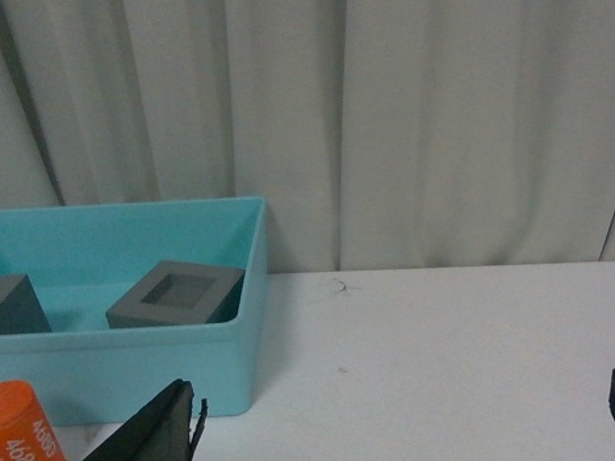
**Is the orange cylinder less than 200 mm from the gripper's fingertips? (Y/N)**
N

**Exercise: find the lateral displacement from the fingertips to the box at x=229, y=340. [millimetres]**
92 mm to the left

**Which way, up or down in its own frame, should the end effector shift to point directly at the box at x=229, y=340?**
Down

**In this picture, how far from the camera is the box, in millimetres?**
Around 387 mm

